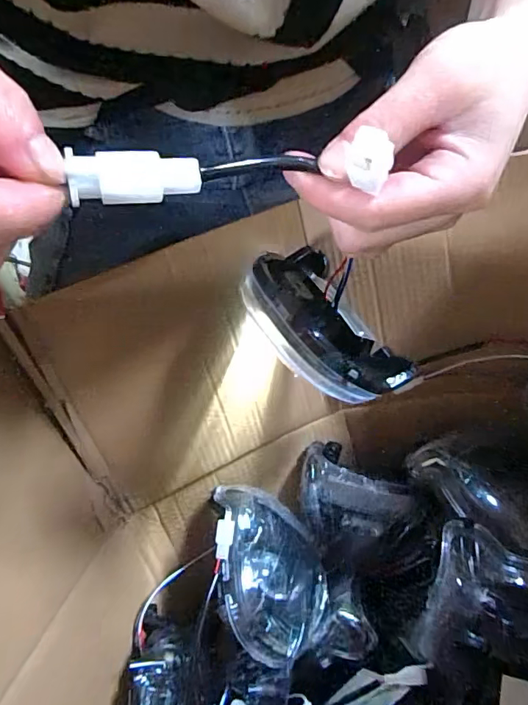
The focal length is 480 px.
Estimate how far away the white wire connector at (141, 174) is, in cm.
14.2
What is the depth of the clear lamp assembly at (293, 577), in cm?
41.7
